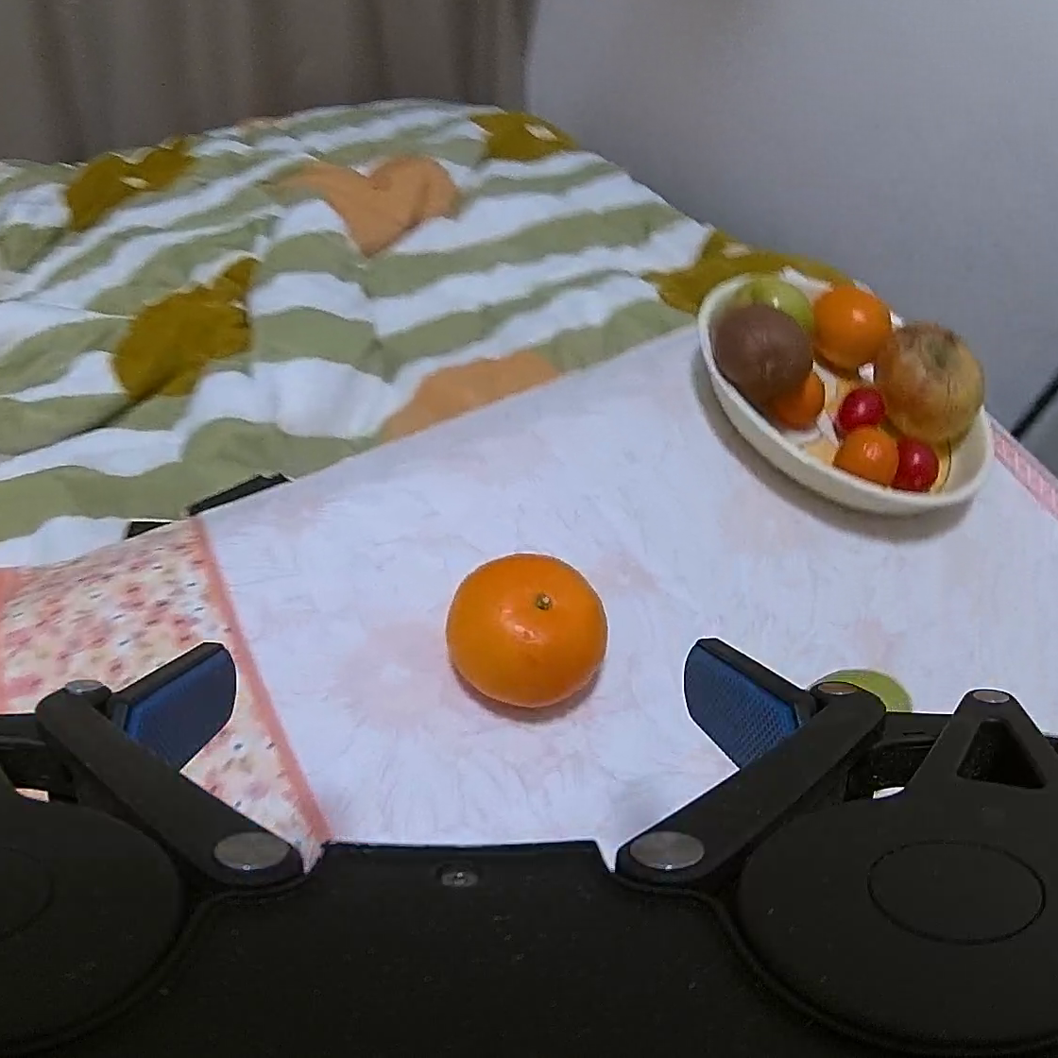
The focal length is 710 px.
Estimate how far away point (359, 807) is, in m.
0.23
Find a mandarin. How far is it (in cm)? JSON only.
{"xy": [527, 629], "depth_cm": 23.7}
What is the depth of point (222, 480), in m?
0.51
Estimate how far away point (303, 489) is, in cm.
33.4
